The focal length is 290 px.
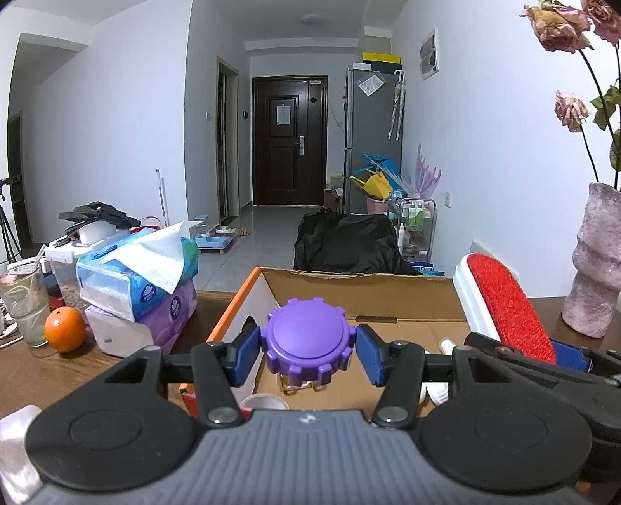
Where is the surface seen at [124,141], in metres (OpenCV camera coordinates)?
(-1.771, -1.121, 2.200)

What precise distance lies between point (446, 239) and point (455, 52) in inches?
45.56

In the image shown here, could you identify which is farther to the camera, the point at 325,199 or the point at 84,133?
the point at 325,199

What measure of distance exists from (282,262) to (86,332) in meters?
2.164

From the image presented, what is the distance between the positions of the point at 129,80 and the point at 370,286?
2.961 metres

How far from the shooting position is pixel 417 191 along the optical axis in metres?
2.110

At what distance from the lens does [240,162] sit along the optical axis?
3915 mm

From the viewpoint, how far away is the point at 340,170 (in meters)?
4.354

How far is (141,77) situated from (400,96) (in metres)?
2.487

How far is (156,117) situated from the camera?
213.5cm

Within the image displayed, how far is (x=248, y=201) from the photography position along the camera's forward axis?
447.5 cm

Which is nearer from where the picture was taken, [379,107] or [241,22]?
[379,107]

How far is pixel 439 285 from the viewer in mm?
361

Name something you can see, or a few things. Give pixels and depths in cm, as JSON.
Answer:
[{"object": "tissue packs", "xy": [139, 284], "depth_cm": 25.7}, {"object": "purple-capped jar", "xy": [307, 342], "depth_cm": 14.0}, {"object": "cardboard box", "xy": [369, 295], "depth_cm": 37.9}]

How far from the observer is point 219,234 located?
2.821 m

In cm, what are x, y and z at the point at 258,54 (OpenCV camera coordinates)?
(-78.7, -318.3, 366.8)

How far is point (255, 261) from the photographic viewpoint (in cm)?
249.3
